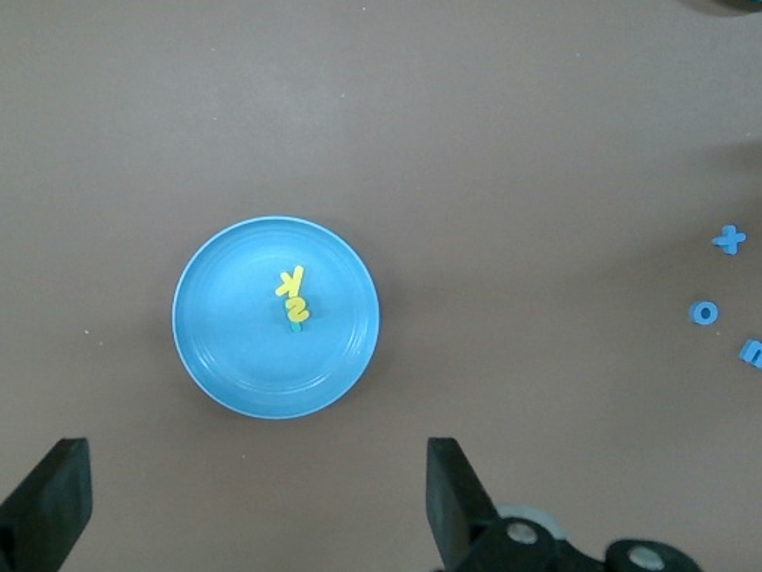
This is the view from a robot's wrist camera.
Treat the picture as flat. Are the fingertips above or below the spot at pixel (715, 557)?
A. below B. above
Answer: B. above
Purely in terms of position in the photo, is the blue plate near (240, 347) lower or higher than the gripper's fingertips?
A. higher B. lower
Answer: A. higher
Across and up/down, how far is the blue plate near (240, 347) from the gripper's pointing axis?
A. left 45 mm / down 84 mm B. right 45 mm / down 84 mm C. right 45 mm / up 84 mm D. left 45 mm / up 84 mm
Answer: A. left 45 mm / down 84 mm
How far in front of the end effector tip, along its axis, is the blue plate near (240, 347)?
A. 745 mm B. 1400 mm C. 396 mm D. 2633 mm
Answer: C. 396 mm
